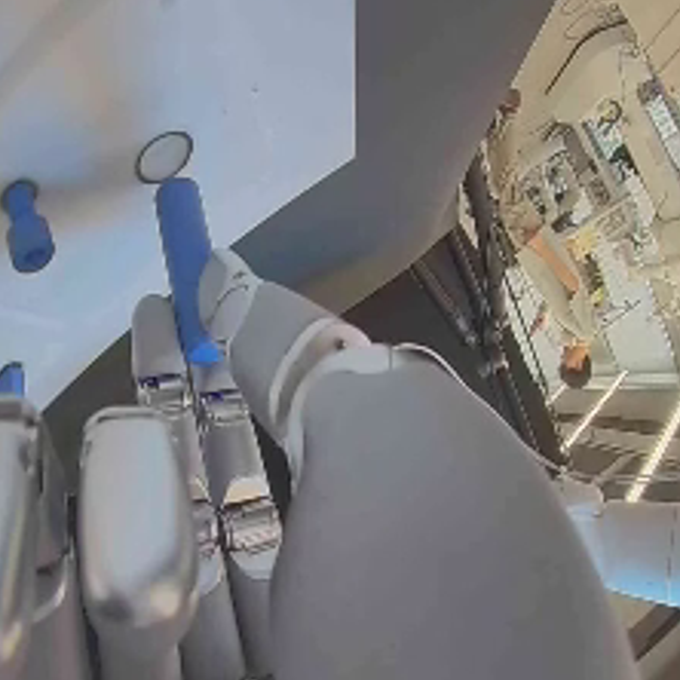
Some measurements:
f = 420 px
Input: The short blue peg at x=26, y=225 to the surface at x=133, y=286, how far? A rough figure will do. Reply in plain English.
Output: Straight-line distance, the short blue peg at x=26, y=225 to the surface at x=133, y=286: 10 centimetres.
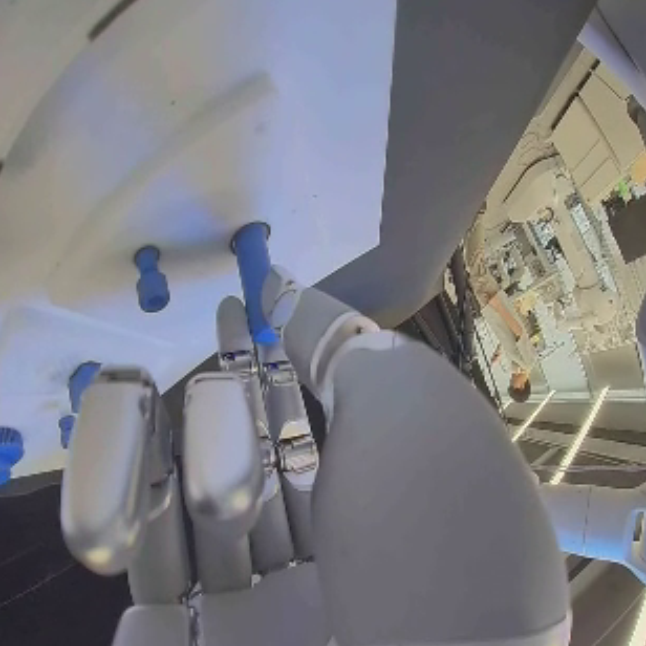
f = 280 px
Input: The short peg at x=152, y=275 to the blue peg at x=252, y=280, how far? A rough figure will do. Reply in plain English.
Output: Straight-line distance, the short peg at x=152, y=275 to the blue peg at x=252, y=280: 5 centimetres.
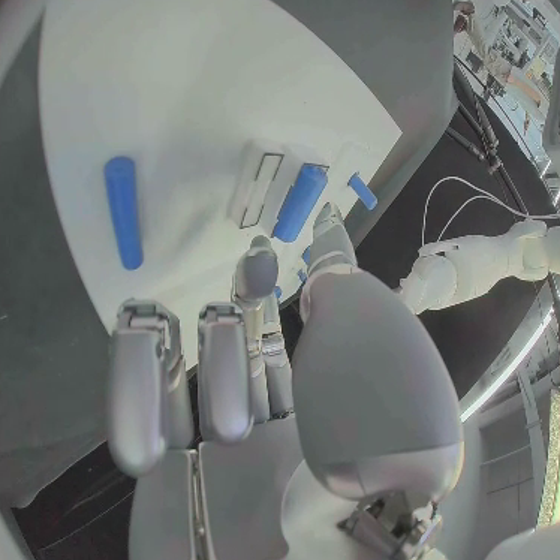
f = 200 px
Input: The surface at x=134, y=261 to the surface at x=300, y=150, how far? A rough figure will do. Reply in plain English.
Output: Straight-line distance, the surface at x=134, y=261 to the surface at x=300, y=150: 14 centimetres.
